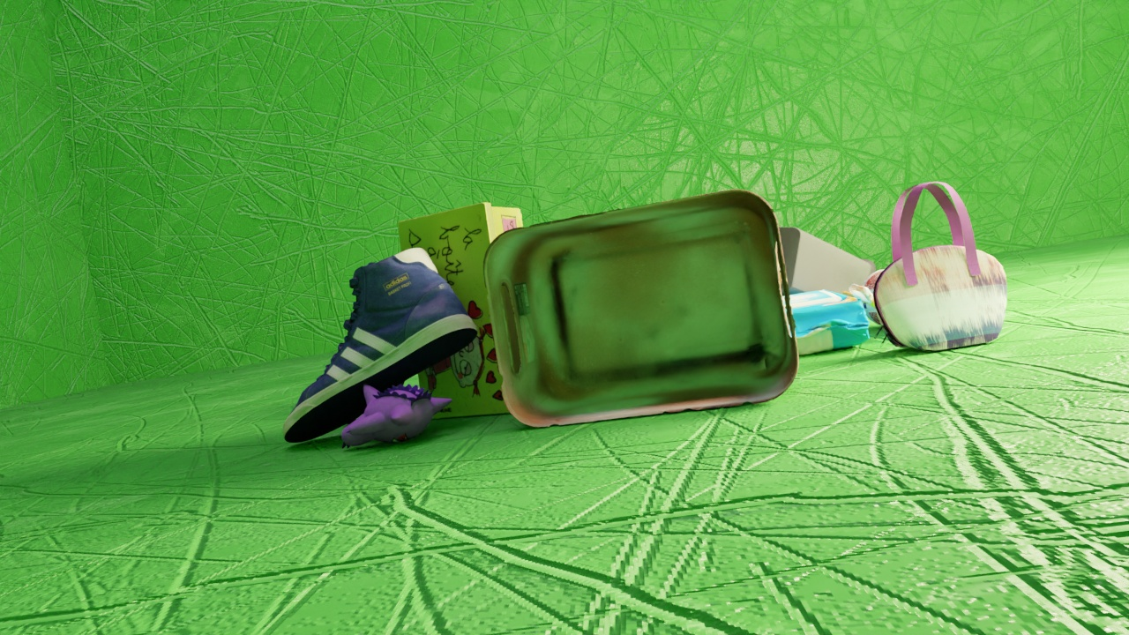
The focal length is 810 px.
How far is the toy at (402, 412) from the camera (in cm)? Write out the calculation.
Opposite edges: (343, 445), (451, 400)
Physical size ~ 10.9 cm
Size in the image = sqrt((451 - 343)**2 + (445 - 400)**2) = 117 px
Depth = focal length * physical size / size in the image = 810 * 10.9 / 117 = 75.5 cm
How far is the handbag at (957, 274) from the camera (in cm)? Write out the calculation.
Opposite edges: (937, 181), (937, 350)
Physical size ~ 17.5 cm
Size in the image = 350 - 181 = 169 px
Depth = focal length * physical size / size in the image = 810 * 17.5 / 169 = 83.9 cm
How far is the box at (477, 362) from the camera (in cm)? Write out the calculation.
Opposite edges: (462, 207), (462, 417)
Physical size ~ 22.9 cm
Size in the image = 417 - 207 = 210 px
Depth = focal length * physical size / size in the image = 810 * 22.9 / 210 = 88.3 cm
